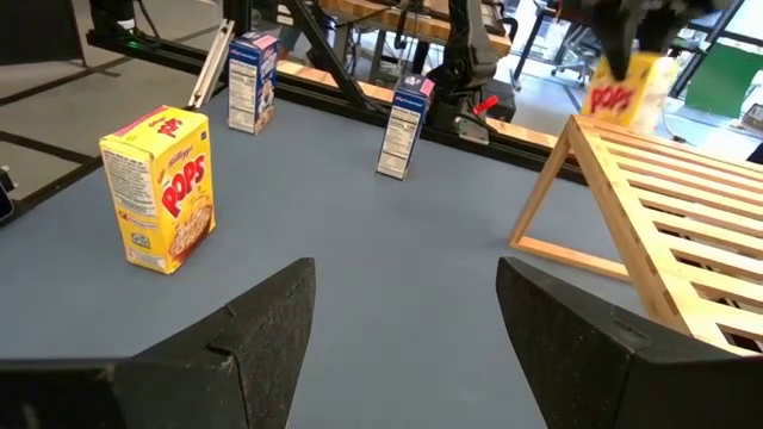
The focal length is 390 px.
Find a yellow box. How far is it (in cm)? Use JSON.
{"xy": [157, 155], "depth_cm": 26.7}
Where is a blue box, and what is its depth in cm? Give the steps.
Pixel: (253, 51)
Edges: (247, 131), (254, 32)
Apparent size = √((254 − 247)² + (131 − 32)²) = 99 px
Actual size ≈ 12.6 cm
Depth = focal length × actual size ÷ apparent size = 390 × 12.6 ÷ 99 = 49.6 cm
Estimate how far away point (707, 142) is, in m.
3.091
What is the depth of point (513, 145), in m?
0.659
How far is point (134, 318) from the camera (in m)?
0.292
